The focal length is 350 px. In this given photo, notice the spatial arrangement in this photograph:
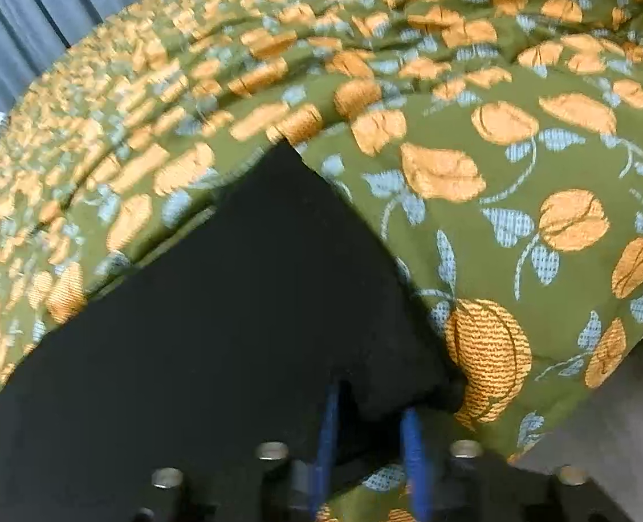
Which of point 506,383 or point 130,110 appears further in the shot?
point 130,110

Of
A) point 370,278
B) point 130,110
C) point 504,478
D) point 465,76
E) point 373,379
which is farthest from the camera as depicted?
point 130,110

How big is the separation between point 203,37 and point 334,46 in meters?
0.25

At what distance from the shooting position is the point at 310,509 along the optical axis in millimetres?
60

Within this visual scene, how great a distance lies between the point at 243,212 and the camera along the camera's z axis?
0.549 feet

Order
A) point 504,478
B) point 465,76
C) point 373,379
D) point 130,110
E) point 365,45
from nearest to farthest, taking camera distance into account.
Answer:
point 504,478 → point 373,379 → point 465,76 → point 365,45 → point 130,110

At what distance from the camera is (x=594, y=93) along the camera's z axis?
14.6 cm

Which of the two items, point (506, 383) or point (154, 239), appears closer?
point (506, 383)

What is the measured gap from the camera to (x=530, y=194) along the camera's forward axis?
0.422 ft

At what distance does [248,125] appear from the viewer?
21.9cm

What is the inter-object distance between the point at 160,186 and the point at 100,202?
0.270 ft

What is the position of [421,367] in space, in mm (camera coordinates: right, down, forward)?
(32, 34, 105)

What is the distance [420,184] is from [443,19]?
0.22m

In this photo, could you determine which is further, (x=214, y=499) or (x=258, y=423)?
(x=258, y=423)

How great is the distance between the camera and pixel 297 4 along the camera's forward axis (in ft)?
1.20

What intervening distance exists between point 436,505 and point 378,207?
12.2 cm

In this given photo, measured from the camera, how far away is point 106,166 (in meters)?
0.30

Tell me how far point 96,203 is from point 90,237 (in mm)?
39

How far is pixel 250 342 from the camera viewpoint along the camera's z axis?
13.4 cm

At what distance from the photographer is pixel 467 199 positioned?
13.8cm

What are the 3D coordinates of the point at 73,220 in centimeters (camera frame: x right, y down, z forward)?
(-22.5, -4.1, 25.8)

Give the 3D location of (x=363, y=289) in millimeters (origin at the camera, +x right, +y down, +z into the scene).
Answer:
(16, 11, 128)

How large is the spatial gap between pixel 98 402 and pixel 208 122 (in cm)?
20.5
